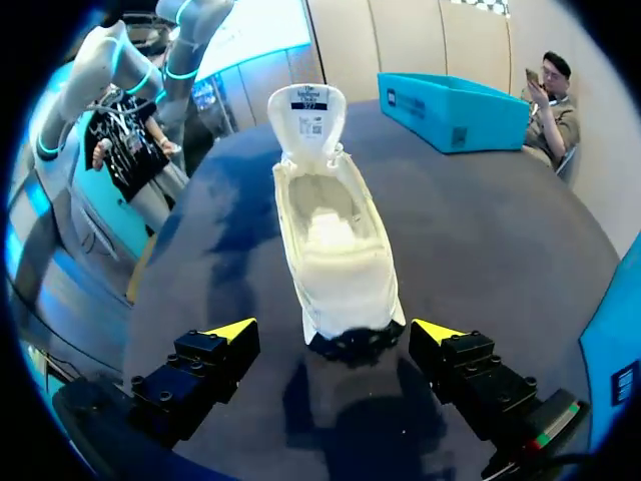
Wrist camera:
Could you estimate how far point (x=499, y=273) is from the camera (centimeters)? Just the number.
18.7
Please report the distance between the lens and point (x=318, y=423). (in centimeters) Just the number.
13.3
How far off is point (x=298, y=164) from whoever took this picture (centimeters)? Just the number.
20.2
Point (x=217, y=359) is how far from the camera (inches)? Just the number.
2.6
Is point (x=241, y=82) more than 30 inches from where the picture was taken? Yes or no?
Yes.
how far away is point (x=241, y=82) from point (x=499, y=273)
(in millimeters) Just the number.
2197
